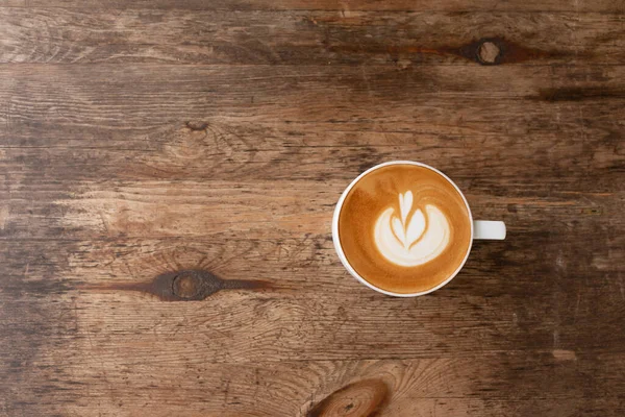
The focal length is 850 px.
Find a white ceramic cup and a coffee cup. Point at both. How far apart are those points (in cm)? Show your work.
White ceramic cup: at (476, 231), depth ≈ 60.9 cm
Coffee cup: at (405, 229), depth ≈ 58.8 cm
Difference in the image plane ≈ 5.3 cm
Depth difference = 60.9 − 58.8 = 2.1 cm
Distance = √(difference in the image plane² + depth difference²) = √(5.3² + 2.1²) = 5.7 cm
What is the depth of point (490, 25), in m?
0.669
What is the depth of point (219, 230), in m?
0.639
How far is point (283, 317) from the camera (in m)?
0.636
